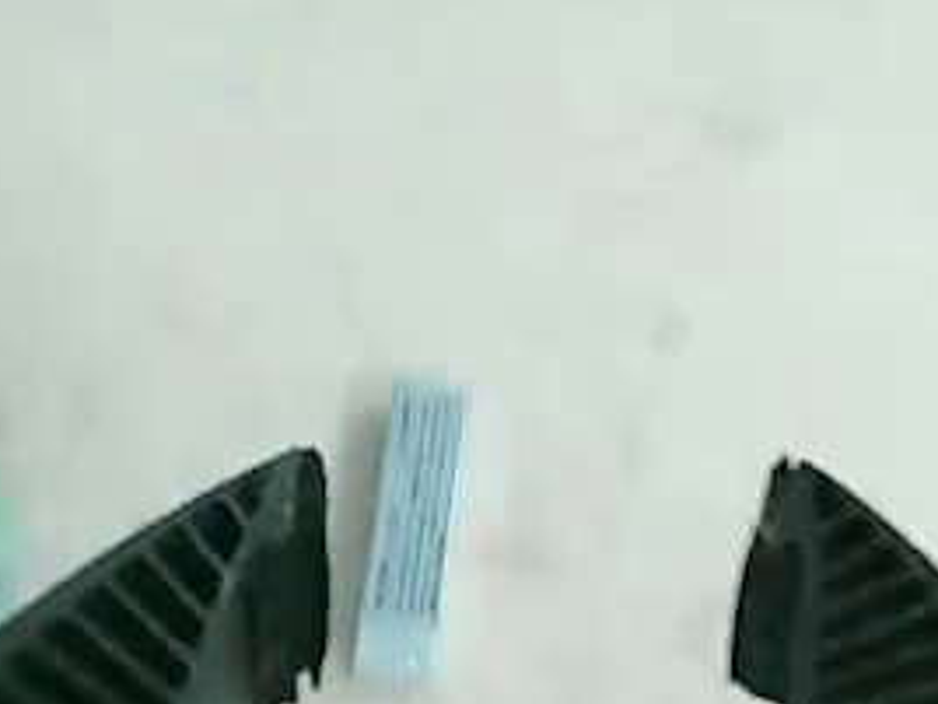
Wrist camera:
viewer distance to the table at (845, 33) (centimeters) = 41.0
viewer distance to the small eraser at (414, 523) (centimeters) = 33.4
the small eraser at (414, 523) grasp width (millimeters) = 18
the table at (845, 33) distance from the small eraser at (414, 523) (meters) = 0.176
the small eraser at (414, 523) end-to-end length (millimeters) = 65
